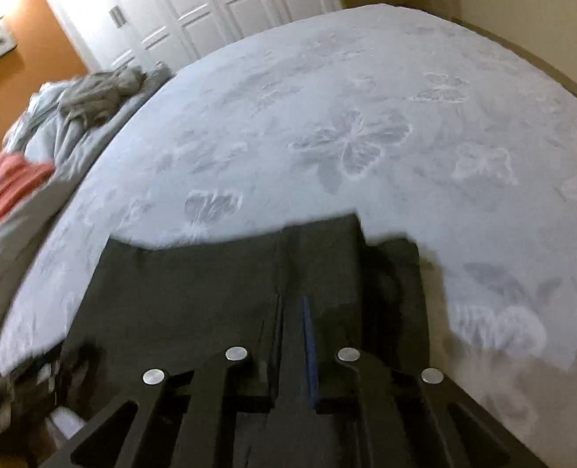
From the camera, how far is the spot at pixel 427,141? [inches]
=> 9.9 inches from the camera.
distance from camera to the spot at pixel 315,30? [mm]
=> That's 816 millimetres.
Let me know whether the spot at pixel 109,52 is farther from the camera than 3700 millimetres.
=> no
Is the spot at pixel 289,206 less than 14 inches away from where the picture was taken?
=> yes
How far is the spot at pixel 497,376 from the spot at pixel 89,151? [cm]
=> Close to 119.4 centimetres.
